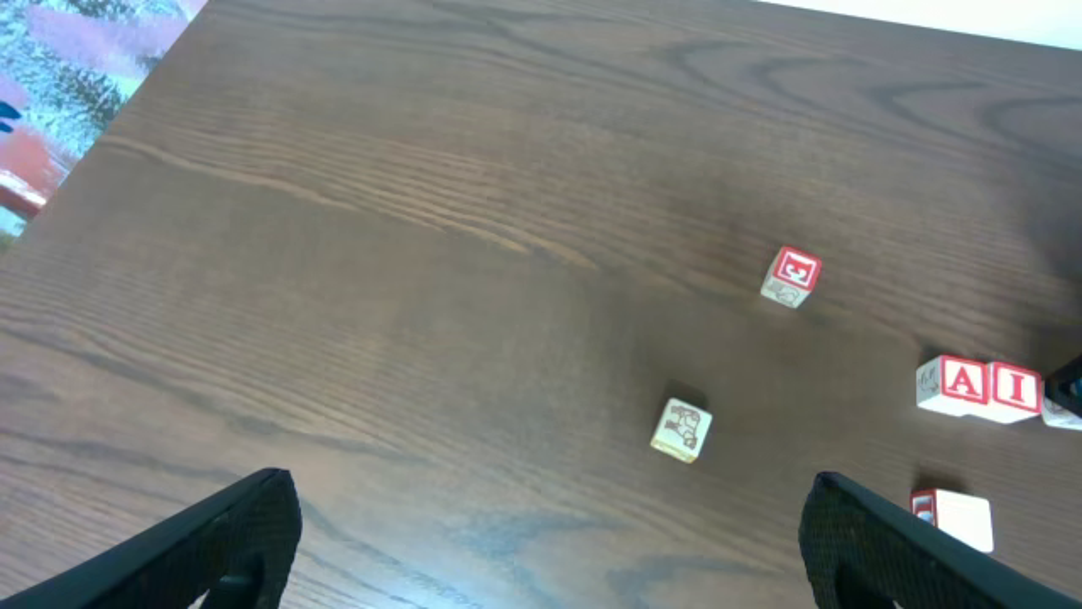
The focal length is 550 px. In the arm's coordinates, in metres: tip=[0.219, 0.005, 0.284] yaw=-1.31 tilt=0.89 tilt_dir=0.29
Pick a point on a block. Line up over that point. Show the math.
Block: pixel (964, 384)
Going straight down, the gripper lands at: (557, 542)
Gap right in the image ≈ 0.272 m
Gap up in the image ≈ 0.097 m
Image right, in the arm's axes = (cos(yaw), sin(yaw)) = (cos(-1.31), sin(-1.31)) = (0.258, -0.966)
Image up, in the arm's axes = (-sin(yaw), cos(yaw)) = (0.966, 0.258)
Move = gap right · image right + gap up · image up = 0.272 · (0.258, -0.966) + 0.097 · (0.966, 0.258) = (0.164, -0.238) m
Goal = tip + move = (0.219, 0.005) + (0.164, -0.238) = (0.383, -0.233) m
Distance to move = √(0.164² + (-0.238)²) = 0.289 m
Already lined up (within 0.02 m)? 0.289 ≥ 0.02, so no
